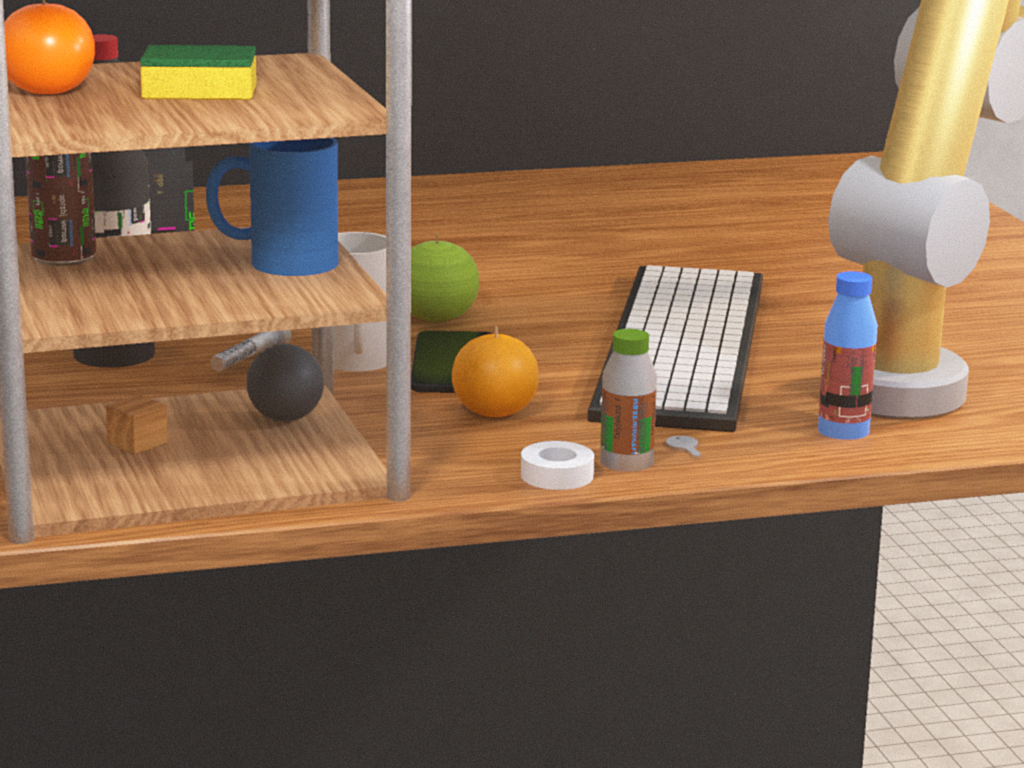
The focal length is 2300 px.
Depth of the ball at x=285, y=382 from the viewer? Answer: Estimated at 6.4 ft.
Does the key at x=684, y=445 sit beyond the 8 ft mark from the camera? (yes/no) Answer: No.
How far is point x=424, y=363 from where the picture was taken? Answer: It's roughly 7.0 ft from the lens.
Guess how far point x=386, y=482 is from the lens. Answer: 6.1 ft or so.
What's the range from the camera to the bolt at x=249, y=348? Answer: Approximately 7.0 ft.
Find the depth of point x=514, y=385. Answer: Approximately 6.6 ft.
